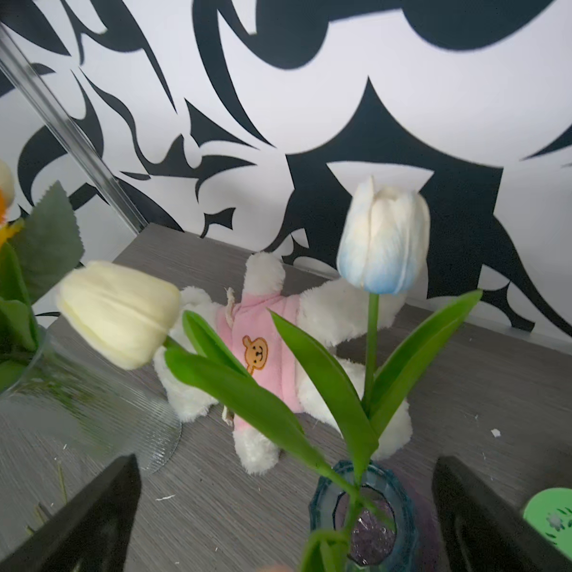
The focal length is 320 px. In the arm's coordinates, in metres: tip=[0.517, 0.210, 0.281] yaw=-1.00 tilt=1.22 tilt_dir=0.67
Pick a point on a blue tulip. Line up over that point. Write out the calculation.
Blue tulip: pixel (387, 223)
Spot straight below the gripper: (360, 536)
Gap right in the picture ≈ 0.040 m
Gap up in the picture ≈ 0.072 m
Picture right, in the arm's axes = (cos(yaw), sin(yaw)) = (cos(-1.00), sin(-1.00)) = (0.540, -0.841)
Picture up, in the arm's axes = (-sin(yaw), cos(yaw)) = (0.841, 0.540)
Move = gap right × picture right + gap up × picture up = 0.040 × (0.540, -0.841) + 0.072 × (0.841, 0.540) = (0.082, 0.005) m
New position = tip + move = (0.517, 0.210) + (0.082, 0.005) = (0.599, 0.215) m
Distance to move = √(0.082² + 0.005²) = 0.082 m
Lined up before the move (within 0.02 m)? 0.082 ≥ 0.02, so no
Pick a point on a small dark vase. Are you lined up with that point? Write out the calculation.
Small dark vase: pixel (384, 549)
Spot straight below the gripper: (360, 536)
Gap right in the picture ≈ 0.013 m
Gap up in the picture ≈ -0.006 m
Picture right, in the arm's axes = (cos(yaw), sin(yaw)) = (cos(-1.00), sin(-1.00)) = (0.540, -0.841)
Picture up, in the arm's axes = (-sin(yaw), cos(yaw)) = (0.841, 0.540)
Move = gap right × picture right + gap up × picture up = 0.013 × (0.540, -0.841) + (-0.006) × (0.841, 0.540) = (0.002, -0.014) m
New position = tip + move = (0.517, 0.210) + (0.002, -0.014) = (0.519, 0.196) m
Distance to move = √(0.002² + (-0.014)²) = 0.014 m
Lined up (within 0.02 m)? 0.014 < 0.02, so yes
